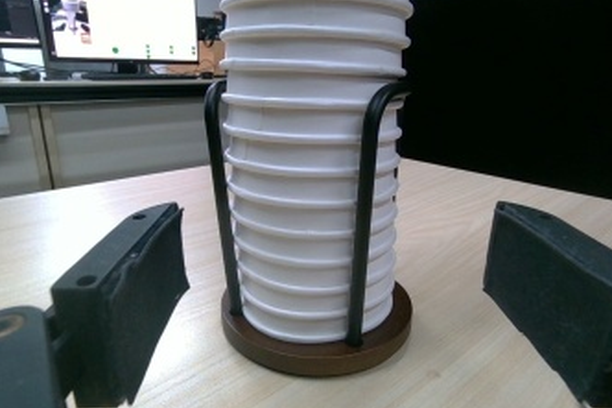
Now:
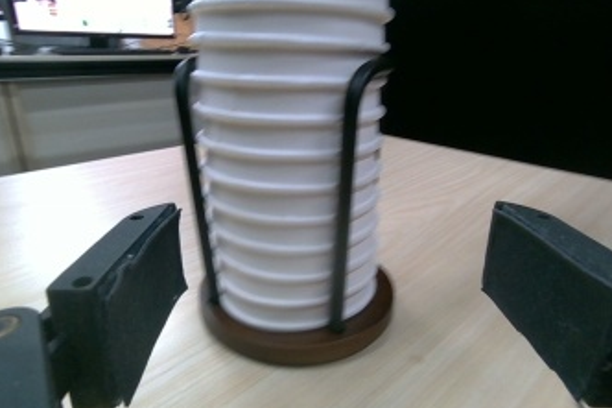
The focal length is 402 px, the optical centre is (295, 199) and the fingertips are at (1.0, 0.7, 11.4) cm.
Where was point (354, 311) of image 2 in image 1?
[372, 325]
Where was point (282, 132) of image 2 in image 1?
[305, 150]
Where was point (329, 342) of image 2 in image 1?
[347, 354]
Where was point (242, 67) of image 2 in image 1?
[269, 90]
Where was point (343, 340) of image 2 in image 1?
[361, 353]
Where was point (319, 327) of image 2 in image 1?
[338, 340]
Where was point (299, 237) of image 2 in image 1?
[319, 250]
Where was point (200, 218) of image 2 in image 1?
[224, 233]
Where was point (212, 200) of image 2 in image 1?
[236, 214]
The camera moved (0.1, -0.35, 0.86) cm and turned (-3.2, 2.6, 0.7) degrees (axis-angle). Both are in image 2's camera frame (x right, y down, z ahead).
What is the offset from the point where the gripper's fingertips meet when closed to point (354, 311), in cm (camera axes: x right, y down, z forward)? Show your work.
Match in image 1: (372, 325)
Lens distortion: small
With the camera's turn undone = (372, 325) rotated by (3.2, -2.6, -0.7) degrees = (354, 299)
Disparity in y = 299 - 311 = -12 px
Pixels from centre = 299 - 199 = 100 px
Depth = (focal length × move down - pixels from centre × move ahead) / disparity = (402 × (-0.35) - 100 × 0.86) / (-12) = (-140.7 - 86) / (-12) = -226.7 / (-12) = 18.9 cm
Right of the camera = (x - centre x) × depth / focal length = (354 - 295) × 18.9 / 402 = 2.8 cm
Down from the camera = (y - centre y) × depth / focal length = (311 - 199) × 18.9 / 402 = 5.3 cm
From the fingertips = (right, down, depth) - fingertips = (2.8, 5.3, 18.9) - (1.0, 0.7, 11.4) = (1.8, 4.6, 7.5) cm
Between the fingers? no
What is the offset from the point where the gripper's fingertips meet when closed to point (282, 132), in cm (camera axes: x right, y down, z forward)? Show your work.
Match in image 1: (305, 150)
Lens distortion: small
With the camera's turn undone = (305, 150) rotated by (3.2, -2.6, -0.7) degrees = (286, 127)
Disparity in y = 127 - 132 = -5 px, too small to triangulate
Depth ≈ 15.4 cm
Right of the camera = (x - centre x) × depth / focal length = (282 - 295) × 15.4 / 402 = -0.5 cm
Down from the camera = (y - centre y) × depth / focal length = (132 - 199) × 15.4 / 402 = -2.6 cm
From the fingertips = (right, down, depth) - fingertips = (-0.5, -2.6, 15.4) - (1.0, 0.7, 11.4) = (-1.5, -3.3, 4.0) cm
Between the fingers? no
